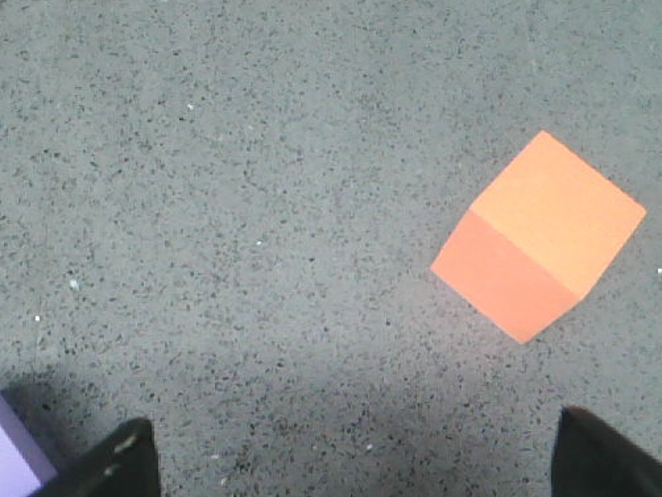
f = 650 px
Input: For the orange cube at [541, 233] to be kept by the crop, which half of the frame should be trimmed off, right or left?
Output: left
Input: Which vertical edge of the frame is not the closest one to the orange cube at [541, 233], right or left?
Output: left
